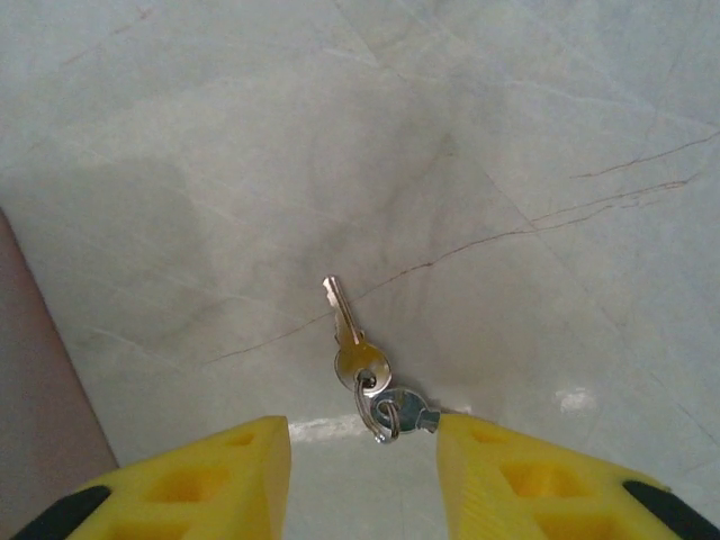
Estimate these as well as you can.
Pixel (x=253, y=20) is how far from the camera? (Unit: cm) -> Roughly 8.8 cm
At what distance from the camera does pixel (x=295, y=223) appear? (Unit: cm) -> Roughly 9.9 cm
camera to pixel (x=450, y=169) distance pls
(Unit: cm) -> Roughly 9.1 cm
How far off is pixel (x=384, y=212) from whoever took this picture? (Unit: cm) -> Roughly 9.5 cm
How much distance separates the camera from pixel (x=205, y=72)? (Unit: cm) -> Roughly 9.3 cm
